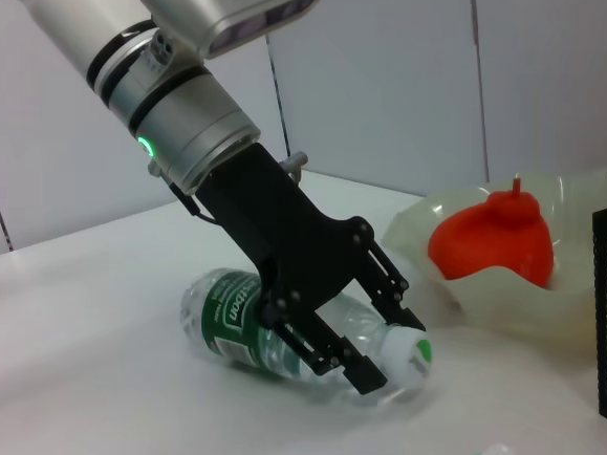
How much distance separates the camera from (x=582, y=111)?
0.514m

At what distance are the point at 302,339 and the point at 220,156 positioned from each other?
10.2cm

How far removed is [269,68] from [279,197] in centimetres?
64.1

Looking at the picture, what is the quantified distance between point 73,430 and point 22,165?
19.20 inches

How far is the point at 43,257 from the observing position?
759mm

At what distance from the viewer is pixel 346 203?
75.5 centimetres

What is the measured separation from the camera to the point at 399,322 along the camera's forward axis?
14.16 inches

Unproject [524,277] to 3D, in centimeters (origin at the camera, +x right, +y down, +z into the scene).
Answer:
(15.2, 3.4, 43.6)

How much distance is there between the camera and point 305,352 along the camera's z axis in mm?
331

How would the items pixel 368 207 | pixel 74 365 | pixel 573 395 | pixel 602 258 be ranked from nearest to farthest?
pixel 602 258
pixel 573 395
pixel 74 365
pixel 368 207

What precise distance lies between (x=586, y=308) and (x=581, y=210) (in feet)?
0.576

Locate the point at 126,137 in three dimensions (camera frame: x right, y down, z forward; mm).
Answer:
(-235, -119, 850)

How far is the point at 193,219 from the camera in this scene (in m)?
0.803

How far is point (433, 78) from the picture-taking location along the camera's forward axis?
64.8 cm

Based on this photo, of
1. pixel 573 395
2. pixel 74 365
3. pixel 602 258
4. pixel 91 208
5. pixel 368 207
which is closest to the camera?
pixel 602 258

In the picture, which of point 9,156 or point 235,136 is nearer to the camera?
point 235,136

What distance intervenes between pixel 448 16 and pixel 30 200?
54.9 cm

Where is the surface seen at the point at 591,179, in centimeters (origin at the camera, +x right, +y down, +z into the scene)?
(23.4, -3.9, 51.4)

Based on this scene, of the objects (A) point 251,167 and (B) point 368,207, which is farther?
(B) point 368,207

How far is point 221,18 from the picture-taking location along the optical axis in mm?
269

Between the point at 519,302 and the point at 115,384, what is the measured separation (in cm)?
27.6

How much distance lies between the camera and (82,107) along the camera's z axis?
815 mm

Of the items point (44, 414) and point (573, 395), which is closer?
point (573, 395)
